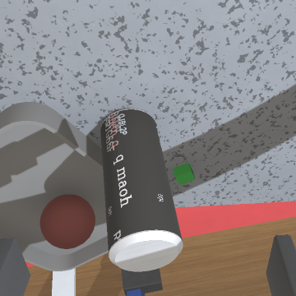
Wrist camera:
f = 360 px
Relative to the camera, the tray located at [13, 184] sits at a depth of 15 inches.
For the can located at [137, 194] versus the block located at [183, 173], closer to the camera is the can.
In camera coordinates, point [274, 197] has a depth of 19 inches.
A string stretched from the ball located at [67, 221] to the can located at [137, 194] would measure 5 inches.
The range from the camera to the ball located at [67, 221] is 14 inches.
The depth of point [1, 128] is 12 inches.
